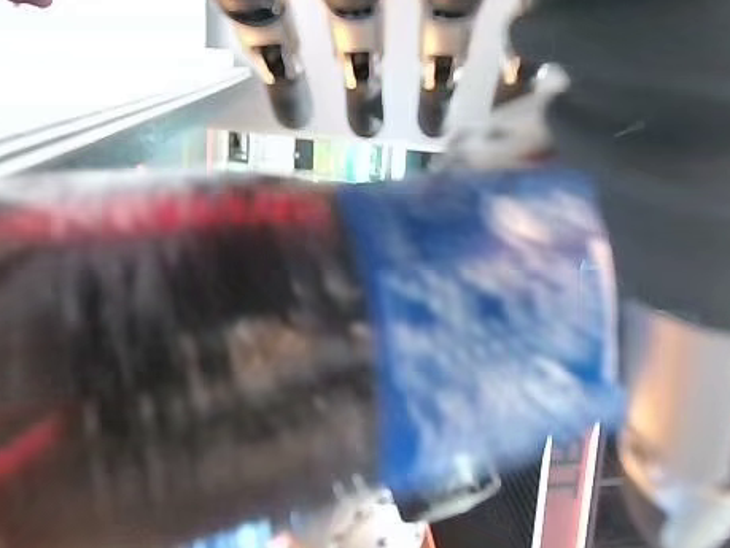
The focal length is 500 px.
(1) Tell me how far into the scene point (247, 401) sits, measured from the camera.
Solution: Looking through the camera, point (247, 401) is about 4in away.
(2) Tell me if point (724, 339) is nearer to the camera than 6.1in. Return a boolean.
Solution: true
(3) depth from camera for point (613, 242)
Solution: The depth at point (613, 242) is 3in.
